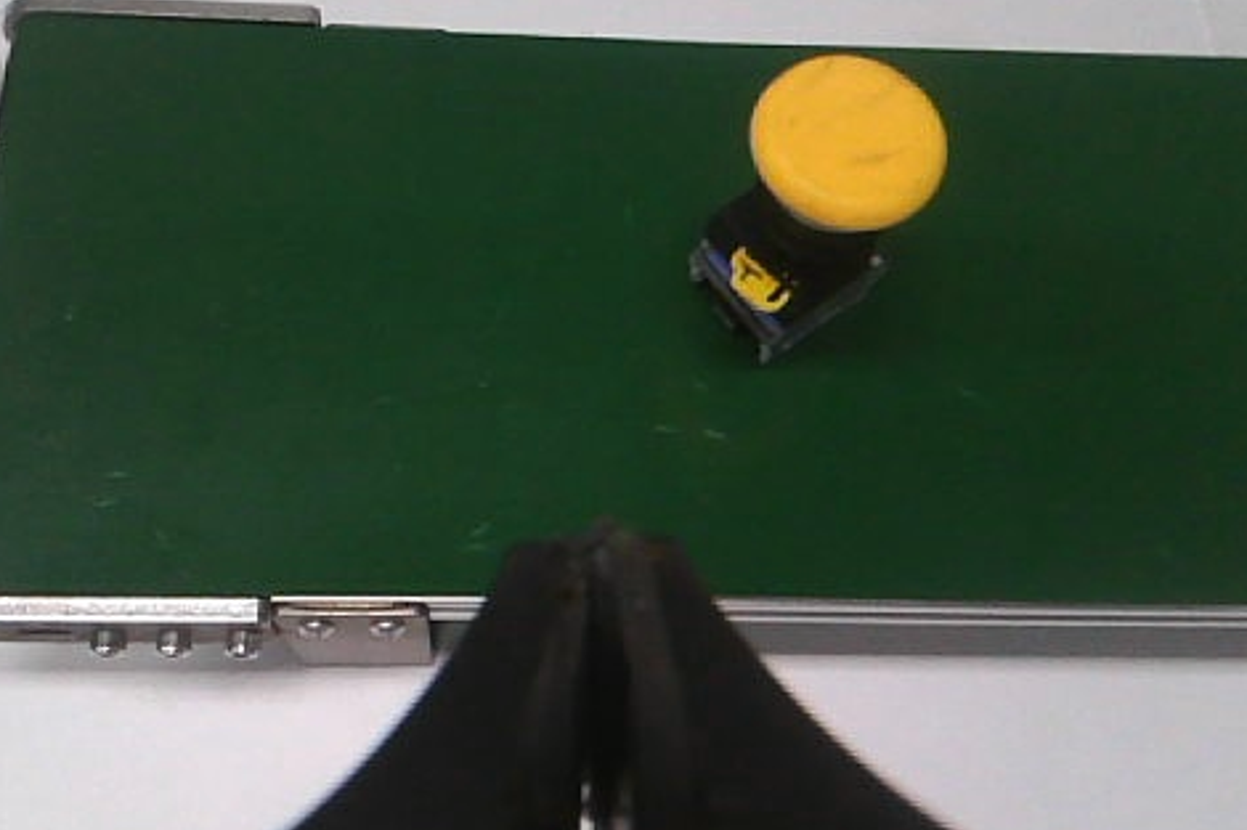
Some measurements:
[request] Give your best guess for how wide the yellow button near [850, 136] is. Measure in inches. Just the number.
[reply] 1.5
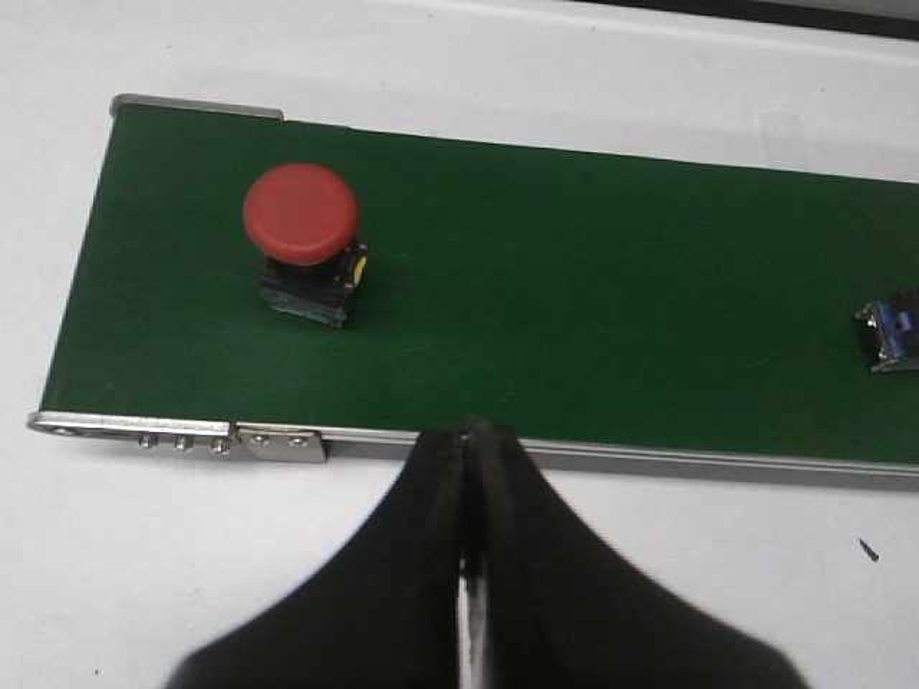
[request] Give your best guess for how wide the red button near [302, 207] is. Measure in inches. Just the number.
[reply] 1.5
